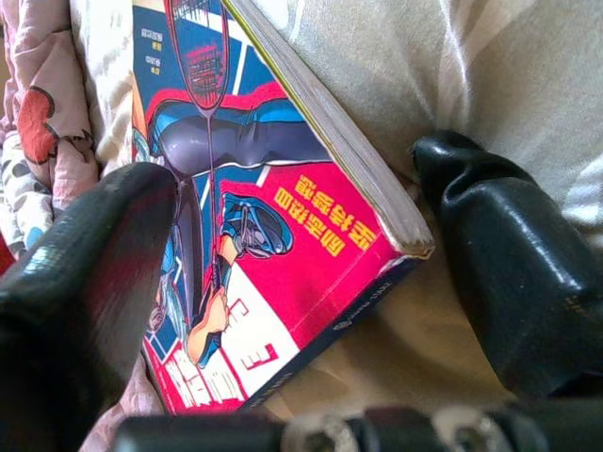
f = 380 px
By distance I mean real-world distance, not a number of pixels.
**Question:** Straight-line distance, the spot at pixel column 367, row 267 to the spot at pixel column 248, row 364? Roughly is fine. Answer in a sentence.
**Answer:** Taking depth into account, the spot at pixel column 367, row 267 and the spot at pixel column 248, row 364 are 3 in apart.

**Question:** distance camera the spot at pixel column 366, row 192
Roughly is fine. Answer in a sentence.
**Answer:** The distance between the lens and the spot at pixel column 366, row 192 is 3 in.

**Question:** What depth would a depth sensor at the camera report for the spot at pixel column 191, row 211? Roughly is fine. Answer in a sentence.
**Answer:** The image puts the spot at pixel column 191, row 211 at a depth of 6 in.

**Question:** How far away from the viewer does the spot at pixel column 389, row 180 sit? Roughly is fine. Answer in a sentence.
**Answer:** In this image, the depth of the spot at pixel column 389, row 180 is roughly 3 in.

